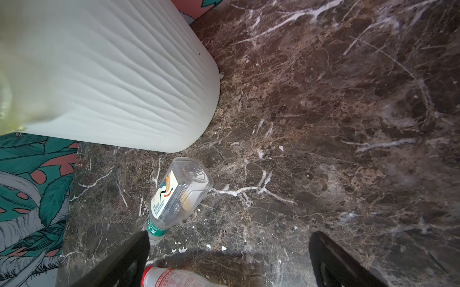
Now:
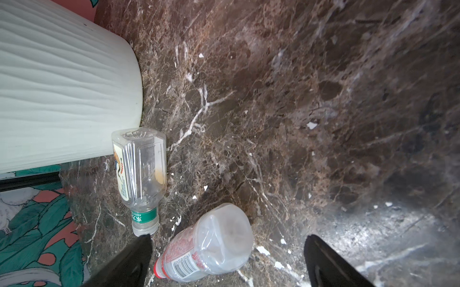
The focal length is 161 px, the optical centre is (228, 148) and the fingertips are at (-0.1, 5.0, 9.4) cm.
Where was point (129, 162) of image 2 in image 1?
[176, 195]
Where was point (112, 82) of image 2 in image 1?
[193, 111]
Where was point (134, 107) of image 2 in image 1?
[196, 133]
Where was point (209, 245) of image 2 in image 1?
out of view
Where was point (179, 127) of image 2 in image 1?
[227, 181]
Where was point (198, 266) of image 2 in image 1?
out of view
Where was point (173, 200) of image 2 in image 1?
[187, 230]
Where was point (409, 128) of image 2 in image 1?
out of view
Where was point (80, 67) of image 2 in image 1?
[179, 95]
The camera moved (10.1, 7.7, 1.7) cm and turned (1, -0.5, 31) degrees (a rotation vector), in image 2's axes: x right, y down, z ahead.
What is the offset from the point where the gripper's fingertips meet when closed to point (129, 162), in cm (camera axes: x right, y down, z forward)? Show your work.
Same point in image 1: (176, 195)
Lens distortion: small
Without the rotation = (176, 195) rotated by (-1, 0.5, -31) degrees = (210, 218)
Parallax in x = 210 − 129 = 81 px
Pixels from centre = 210 − 228 = -18 px
Depth = (focal length × move right − pixels from centre × move ahead) ÷ parallax = (161 × 10.1 − (-18) × 1.7) ÷ 81 = (1626.1 − (-30.6)) ÷ 81 = 1656.7 ÷ 81 = 20.5 cm
Right of the camera ≈ -12.6 cm
Down from the camera ≈ 1.6 cm
From the fingertips = (right, down, depth) − fingertips = (-12.6, 1.6, 20.5) − (-0.1, 5.0, 9.4) = (-12.5, -3.4, 11.1) cm
Between the fingers? no
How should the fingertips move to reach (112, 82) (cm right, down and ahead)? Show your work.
Same point in image 1: (193, 111)
Lens distortion: small
Without the rotation = (193, 111) rotated by (-1, 0.5, -31) degrees = (181, 137)
Parallax in x = 181 − 112 = 69 px
Pixels from centre = 181 − 228 = -47 px
Depth = (focal length × move right − pixels from centre × move ahead) ÷ parallax = (161 × 10.1 − (-47) × 1.7) ÷ 69 = (1626.1 − (-79.9)) ÷ 69 = 1706 ÷ 69 = 24.7 cm
Right of the camera ≈ -17.7 cm
Down from the camera ≈ -9.6 cm
From the fingertips = (right, down, depth) − fingertips = (-17.7, -9.6, 24.7) − (-0.1, 5.0, 9.4) = (-17.6, -14.6, 15.3) cm
Between the fingers? no
